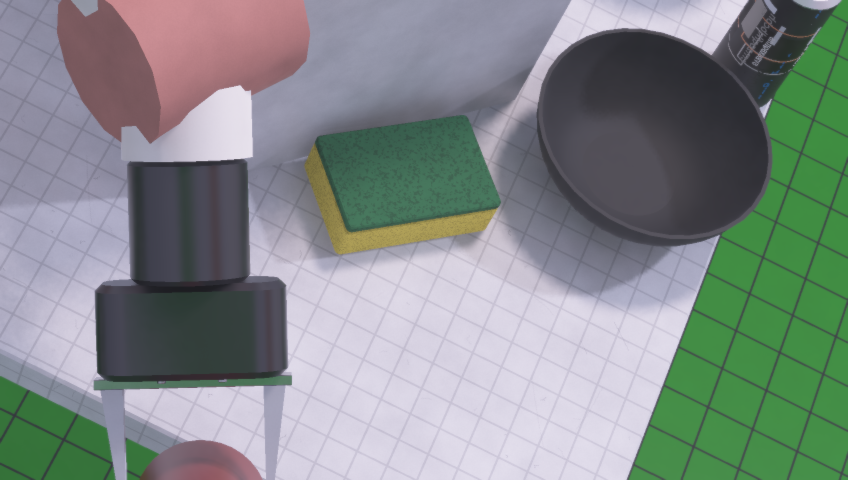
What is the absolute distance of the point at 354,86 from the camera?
1706mm

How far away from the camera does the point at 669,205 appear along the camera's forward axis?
1826mm

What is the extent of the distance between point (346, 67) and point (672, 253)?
284mm

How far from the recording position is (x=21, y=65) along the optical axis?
1738mm

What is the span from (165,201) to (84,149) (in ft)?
0.923

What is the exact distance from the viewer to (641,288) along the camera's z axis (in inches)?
70.44

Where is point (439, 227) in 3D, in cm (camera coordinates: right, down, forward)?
(1.0, -0.8, 174.6)

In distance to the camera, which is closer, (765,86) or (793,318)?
(765,86)

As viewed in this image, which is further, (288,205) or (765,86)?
(765,86)

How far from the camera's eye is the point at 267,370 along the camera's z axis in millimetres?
1473

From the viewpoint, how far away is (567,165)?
1.816 m

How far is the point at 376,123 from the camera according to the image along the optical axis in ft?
5.810

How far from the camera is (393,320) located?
1.720 meters

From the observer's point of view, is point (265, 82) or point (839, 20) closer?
point (265, 82)

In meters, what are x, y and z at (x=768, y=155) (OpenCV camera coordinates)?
(0.235, -0.058, 1.803)

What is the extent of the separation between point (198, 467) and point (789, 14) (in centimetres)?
56.0

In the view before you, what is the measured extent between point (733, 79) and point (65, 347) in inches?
20.00
